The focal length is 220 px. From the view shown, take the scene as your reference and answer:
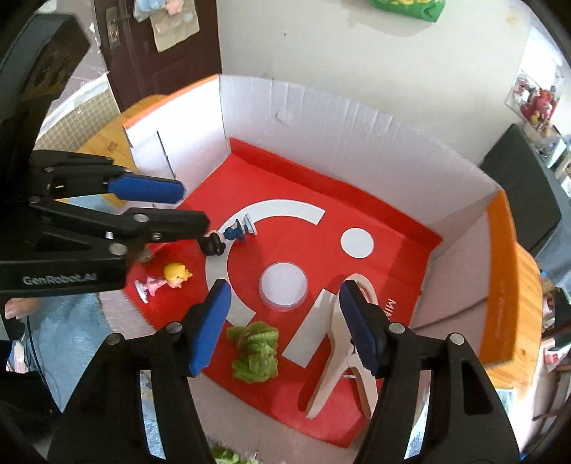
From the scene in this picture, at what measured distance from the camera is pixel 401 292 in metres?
0.166

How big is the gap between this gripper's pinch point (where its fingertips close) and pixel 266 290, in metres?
0.041

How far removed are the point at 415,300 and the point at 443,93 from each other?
1.204 meters

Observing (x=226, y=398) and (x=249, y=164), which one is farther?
(x=249, y=164)

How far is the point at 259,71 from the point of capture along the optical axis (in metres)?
1.029

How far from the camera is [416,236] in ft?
0.625

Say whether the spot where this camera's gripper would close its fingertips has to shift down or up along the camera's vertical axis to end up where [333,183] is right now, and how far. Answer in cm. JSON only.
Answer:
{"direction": "up", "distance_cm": 8.7}

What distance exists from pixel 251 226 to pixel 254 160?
9.0cm

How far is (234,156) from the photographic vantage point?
251 millimetres

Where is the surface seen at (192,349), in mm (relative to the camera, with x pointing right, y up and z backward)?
(-30, -38, -62)

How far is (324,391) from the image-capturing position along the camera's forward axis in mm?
120

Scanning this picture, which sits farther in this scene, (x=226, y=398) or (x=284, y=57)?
(x=284, y=57)

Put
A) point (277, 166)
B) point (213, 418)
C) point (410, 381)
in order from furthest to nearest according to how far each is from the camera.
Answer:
point (277, 166) → point (213, 418) → point (410, 381)

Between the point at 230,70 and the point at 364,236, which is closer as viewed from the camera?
the point at 364,236

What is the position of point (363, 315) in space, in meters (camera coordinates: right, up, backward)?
(0.031, -0.031, -0.077)

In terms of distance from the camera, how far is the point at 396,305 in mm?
159

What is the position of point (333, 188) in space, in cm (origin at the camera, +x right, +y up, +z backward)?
(5.1, 4.5, -21.4)

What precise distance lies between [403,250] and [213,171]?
0.728 ft

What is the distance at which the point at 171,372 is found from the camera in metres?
0.049

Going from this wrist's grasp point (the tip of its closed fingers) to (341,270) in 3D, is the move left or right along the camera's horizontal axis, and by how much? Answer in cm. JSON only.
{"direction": "right", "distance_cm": 4.8}

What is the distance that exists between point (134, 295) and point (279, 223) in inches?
5.68

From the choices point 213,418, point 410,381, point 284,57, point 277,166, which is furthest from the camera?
point 284,57

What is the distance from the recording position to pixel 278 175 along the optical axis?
234 mm

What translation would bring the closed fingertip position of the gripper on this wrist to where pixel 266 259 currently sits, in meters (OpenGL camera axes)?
(-0.015, 0.016, -0.053)

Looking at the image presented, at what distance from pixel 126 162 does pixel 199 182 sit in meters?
0.140

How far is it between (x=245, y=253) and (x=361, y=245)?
10.3 cm

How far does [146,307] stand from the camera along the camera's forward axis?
0.477ft
